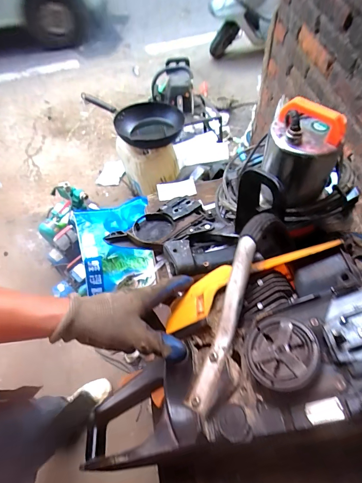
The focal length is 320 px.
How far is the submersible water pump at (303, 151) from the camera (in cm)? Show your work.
Edge pixels: (321, 104), (286, 206)
Actual size ≈ 16.4 cm
Apparent size = √((321 − 286)² + (206 − 104)²) = 108 px
Depth = focal length × actual size / apparent size = 320 × 16.4 / 108 = 48.6 cm
